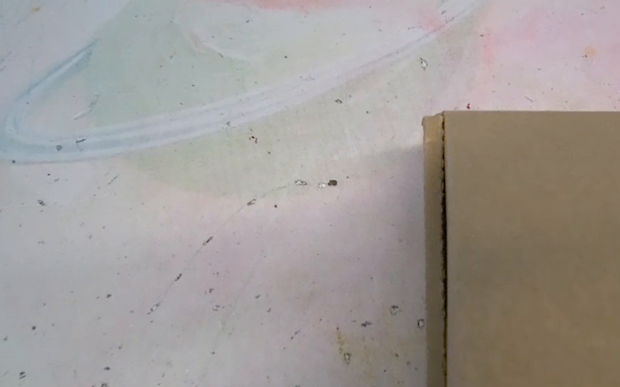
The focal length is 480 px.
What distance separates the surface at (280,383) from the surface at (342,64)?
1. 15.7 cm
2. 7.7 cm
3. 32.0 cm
1
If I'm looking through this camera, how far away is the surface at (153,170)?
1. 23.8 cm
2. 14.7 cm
1
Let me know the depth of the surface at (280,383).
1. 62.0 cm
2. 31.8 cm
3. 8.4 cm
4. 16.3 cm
4
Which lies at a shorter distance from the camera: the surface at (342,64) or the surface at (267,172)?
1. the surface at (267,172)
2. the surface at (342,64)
1
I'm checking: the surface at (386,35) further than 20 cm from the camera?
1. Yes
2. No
1
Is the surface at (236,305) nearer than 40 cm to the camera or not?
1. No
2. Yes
2
